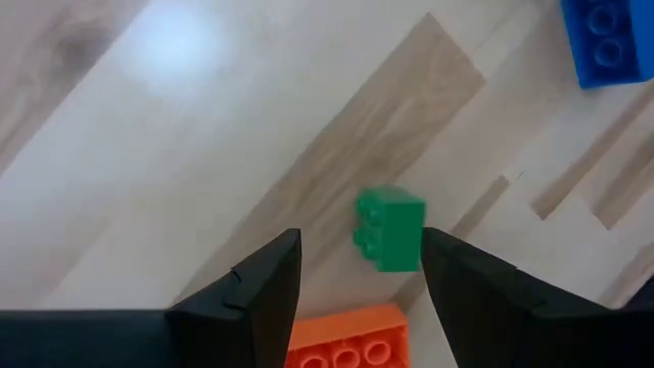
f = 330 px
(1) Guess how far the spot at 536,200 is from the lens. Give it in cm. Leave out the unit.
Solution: 19.0
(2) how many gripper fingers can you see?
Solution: there are two gripper fingers.
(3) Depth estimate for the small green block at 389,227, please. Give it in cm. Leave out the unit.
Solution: 14.0
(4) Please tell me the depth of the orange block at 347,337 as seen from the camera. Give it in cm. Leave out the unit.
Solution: 15.9
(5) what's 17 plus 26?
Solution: it's 43
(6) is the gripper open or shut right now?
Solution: it's open
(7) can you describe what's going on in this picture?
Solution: a black two-fingered gripper is reaching over a wooden surface, with a green toy block between its fingertips. an orange block sits near the bottom and a blue one is partly in view at the top right. there's a bright patch of reflected light on the wood at the top left.
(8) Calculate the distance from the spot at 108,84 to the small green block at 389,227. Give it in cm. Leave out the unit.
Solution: 13.0
